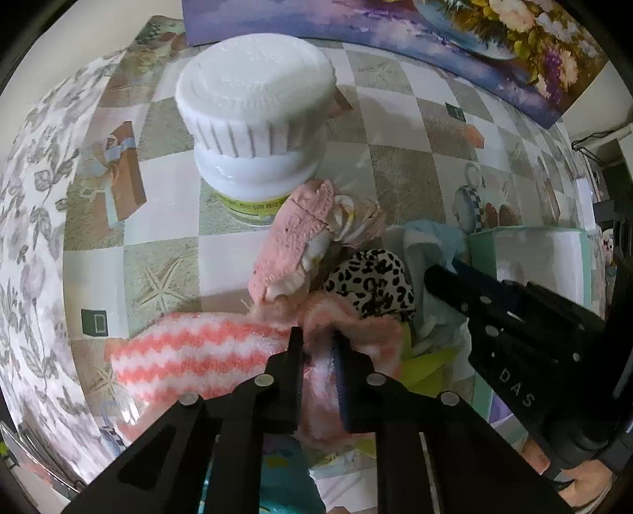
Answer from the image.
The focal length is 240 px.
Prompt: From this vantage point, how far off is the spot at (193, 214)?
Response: 143 mm

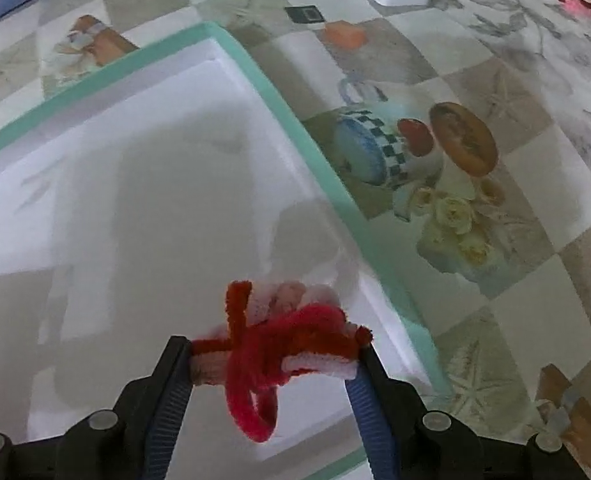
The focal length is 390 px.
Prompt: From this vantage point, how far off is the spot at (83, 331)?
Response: 168 mm

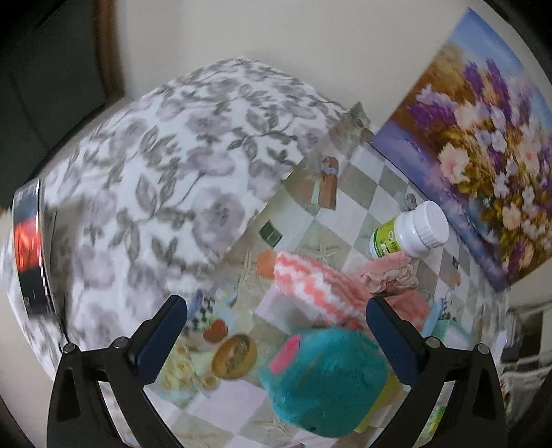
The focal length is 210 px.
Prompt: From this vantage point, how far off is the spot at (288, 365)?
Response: 125 mm

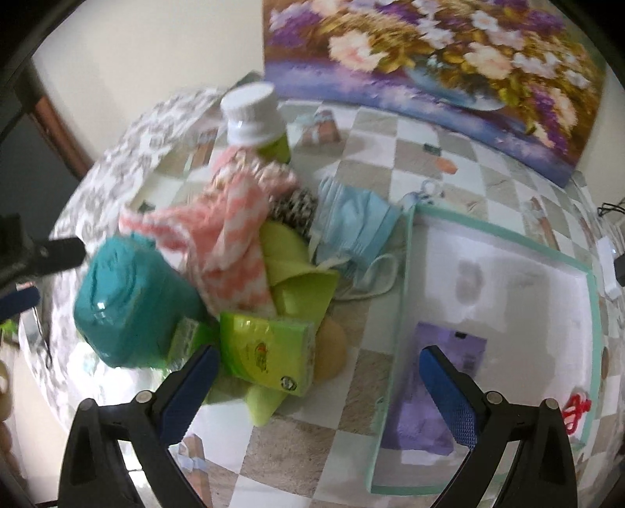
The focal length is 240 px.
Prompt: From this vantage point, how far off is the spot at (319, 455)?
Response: 144 mm

